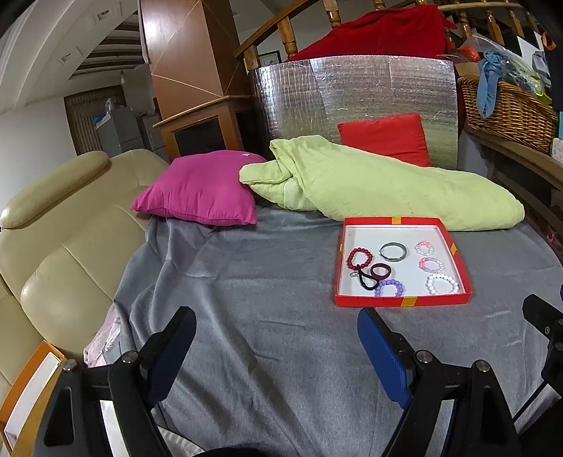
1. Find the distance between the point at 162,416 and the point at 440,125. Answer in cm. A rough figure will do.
about 140 cm
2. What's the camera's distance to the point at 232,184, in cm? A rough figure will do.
about 67 cm
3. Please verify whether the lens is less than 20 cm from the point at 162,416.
no
